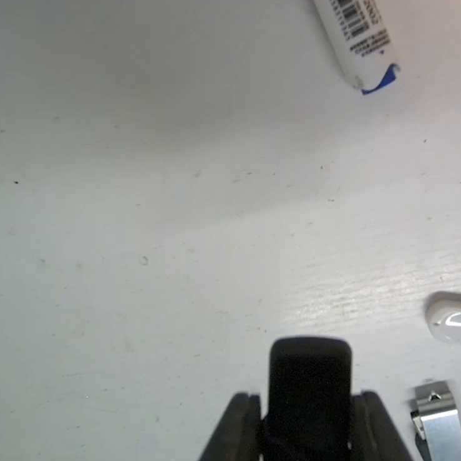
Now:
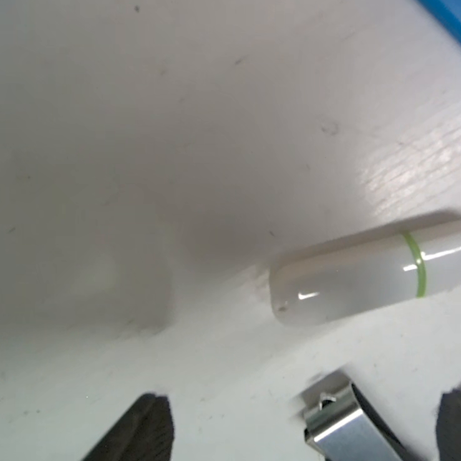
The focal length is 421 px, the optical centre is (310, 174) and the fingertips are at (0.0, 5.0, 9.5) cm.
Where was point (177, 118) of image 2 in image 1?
[420, 198]
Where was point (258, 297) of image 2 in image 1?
[421, 312]
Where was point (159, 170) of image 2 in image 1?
[399, 221]
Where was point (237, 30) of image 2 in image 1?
out of view
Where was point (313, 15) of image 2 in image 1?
out of view
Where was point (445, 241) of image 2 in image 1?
out of view
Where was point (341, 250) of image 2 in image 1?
out of view
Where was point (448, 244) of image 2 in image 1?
out of view
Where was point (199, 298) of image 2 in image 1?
[388, 300]
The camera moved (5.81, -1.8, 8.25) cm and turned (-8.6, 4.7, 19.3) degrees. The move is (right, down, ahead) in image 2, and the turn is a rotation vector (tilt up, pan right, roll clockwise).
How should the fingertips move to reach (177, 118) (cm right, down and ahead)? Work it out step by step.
In image 1: (420, 198)
Lens distortion: small
Corrected for the turn = (420, 198) rotated by (8.6, -4.7, -19.3) degrees = (376, 104)
Shift in x = 376 - 177 = 199 px
Pixels from centre = 376 - 310 = 66 px
Depth = (focal length * move right - pixels from centre * move ahead) / shift = (421 * 5.81 - 66 * 8.25) / 199 = (2446.01 - 544.5) / 199 = 1901.51 / 199 = 9.6 cm
Right of the camera = (x - centre x) * depth / focal length = (177 - 310) * 9.6 / 421 = -3.0 cm
Down from the camera = (y - centre y) * depth / focal length = (118 - 174) * 9.6 / 421 = -1.3 cm
Offset = (right, down, depth) - fingertips = (-3.0, -1.3, 9.6) - (0.0, 5.0, 9.5) = (-3.0, -6.3, 0.1) cm
Between the fingers? no
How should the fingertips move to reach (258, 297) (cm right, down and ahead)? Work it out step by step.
In image 1: (421, 312)
Lens distortion: small
Corrected for the turn = (421, 312) rotated by (8.6, -4.7, -19.3) degrees = (409, 208)
Shift in x = 409 - 258 = 151 px
Pixels from centre = 409 - 310 = 99 px
Depth = (focal length * move right - pixels from centre * move ahead) / shift = (421 * 5.81 - 99 * 8.25) / 151 = (2446.01 - 816.75) / 151 = 1629.26 / 151 = 10.8 cm
Right of the camera ≈ -1.3 cm
Down from the camera ≈ 3.0 cm
Offset = (right, down, depth) - fingertips = (-1.3, 3.0, 10.8) - (0.0, 5.0, 9.5) = (-1.3, -2.0, 1.3) cm
Between the fingers? no
